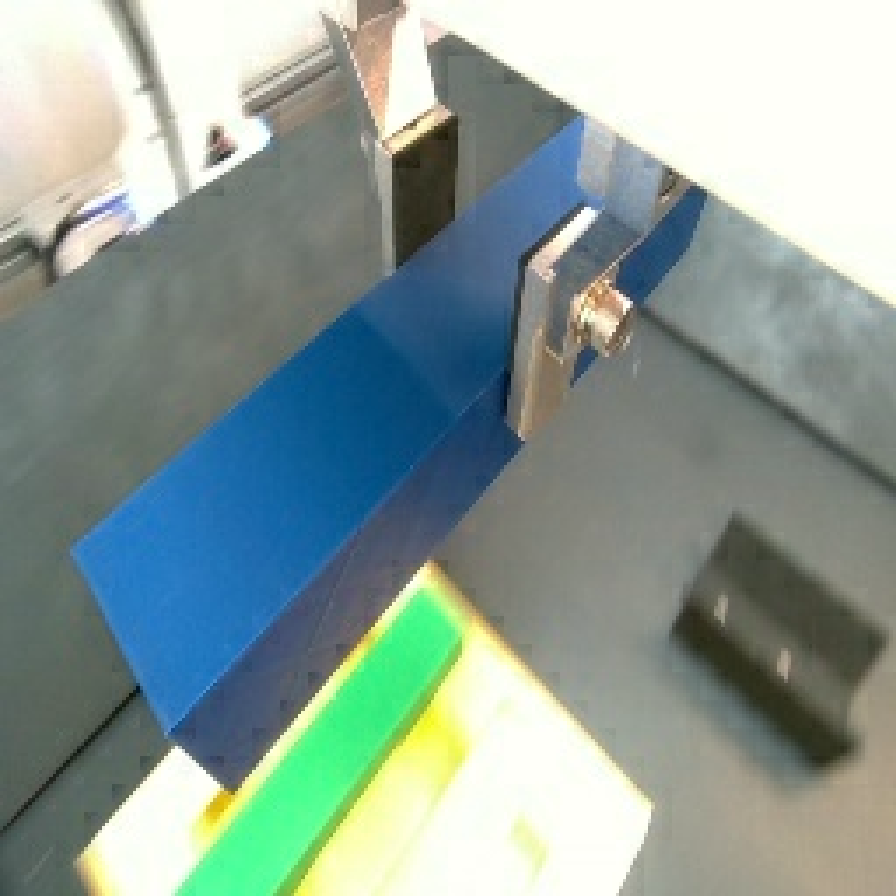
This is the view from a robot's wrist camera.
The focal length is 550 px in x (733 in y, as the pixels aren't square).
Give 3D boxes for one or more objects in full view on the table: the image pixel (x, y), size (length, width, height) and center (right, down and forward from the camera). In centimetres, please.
black plastic part: [771, 628], [11.7, 9.0, 4.8], [24.2, 10.3, 40.4] cm

